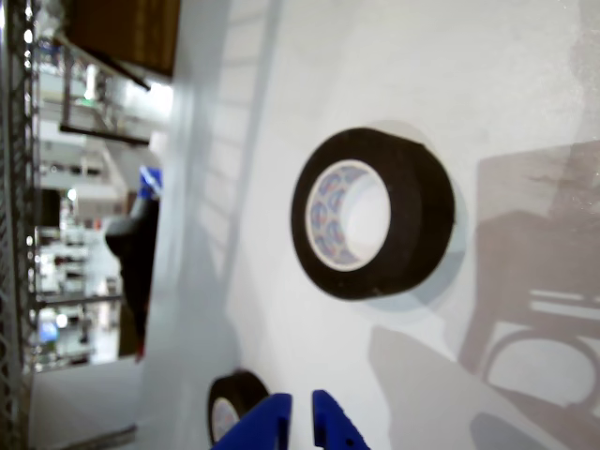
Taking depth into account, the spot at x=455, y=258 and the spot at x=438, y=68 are three inches apart.
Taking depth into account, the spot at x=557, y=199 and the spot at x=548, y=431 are three inches apart.
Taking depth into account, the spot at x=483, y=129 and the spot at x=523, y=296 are two inches apart.
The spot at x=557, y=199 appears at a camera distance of three inches.
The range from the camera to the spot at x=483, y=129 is three inches.
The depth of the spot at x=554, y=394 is three inches.
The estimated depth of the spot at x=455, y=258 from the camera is four inches.
